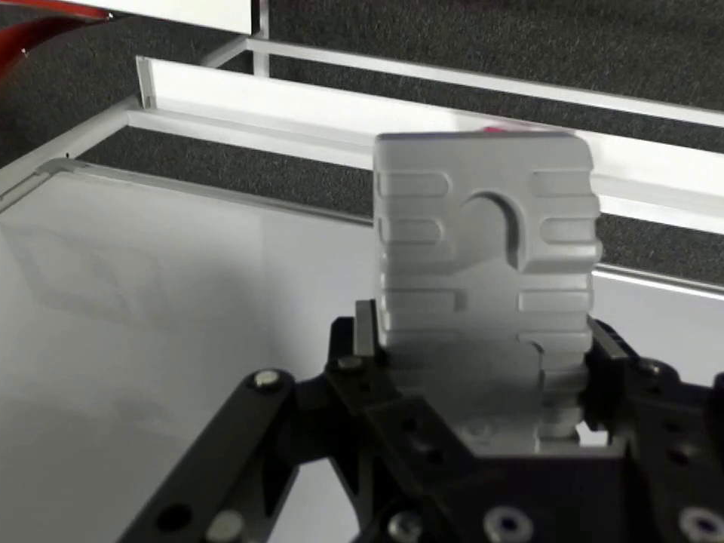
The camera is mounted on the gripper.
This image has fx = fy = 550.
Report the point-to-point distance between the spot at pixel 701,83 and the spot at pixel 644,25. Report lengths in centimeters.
21cm
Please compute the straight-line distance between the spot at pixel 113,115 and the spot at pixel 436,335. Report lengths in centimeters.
81cm
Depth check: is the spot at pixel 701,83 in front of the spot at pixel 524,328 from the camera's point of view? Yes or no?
No
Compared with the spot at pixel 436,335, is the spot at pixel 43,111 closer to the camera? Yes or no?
No
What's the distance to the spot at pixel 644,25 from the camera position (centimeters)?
126cm
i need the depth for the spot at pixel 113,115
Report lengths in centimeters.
81cm
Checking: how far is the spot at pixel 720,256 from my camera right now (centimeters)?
151cm
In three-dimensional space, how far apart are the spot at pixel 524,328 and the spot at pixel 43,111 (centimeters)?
206cm
